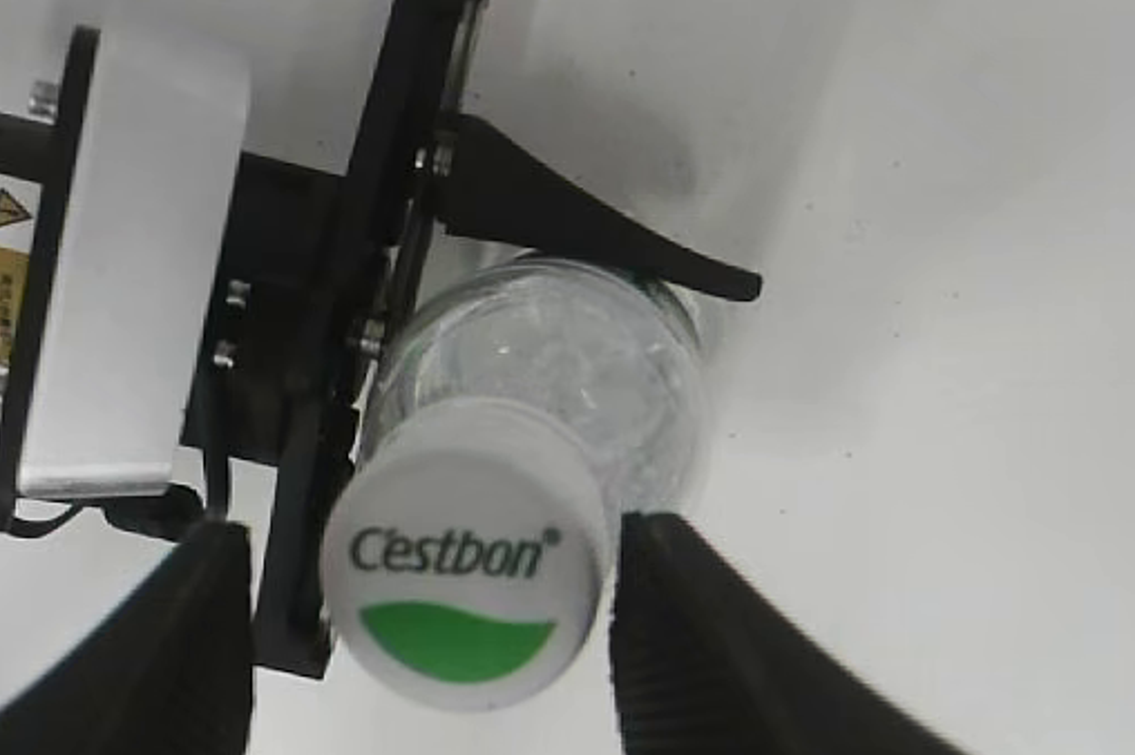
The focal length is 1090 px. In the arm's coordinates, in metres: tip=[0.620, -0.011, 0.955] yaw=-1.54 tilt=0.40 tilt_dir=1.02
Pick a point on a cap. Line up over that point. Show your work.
Cap: pixel (463, 588)
Going straight down, the gripper lands at: (435, 597)
Error right in the picture ~ 0.005 m
Error up in the picture ~ 0.003 m
Picture right, in the arm's axes = (cos(yaw), sin(yaw)) = (cos(-1.54), sin(-1.54)) = (0.031, -1.000)
Picture up, in the arm's axes = (-sin(yaw), cos(yaw)) = (1.000, 0.031)
Move = error right * picture right + error up * picture up = 0.005 * (0.031, -1.000) + 0.003 * (1.000, 0.031) = (0.003, -0.005) m
Goal = tip + move = (0.620, -0.011) + (0.003, -0.005) = (0.623, -0.016) m
Length of the move = sqrt(0.003**2 + (-0.005)**2) = 0.006 m
Lined up before moving (within 0.02 m)? 0.006 < 0.02, so yes
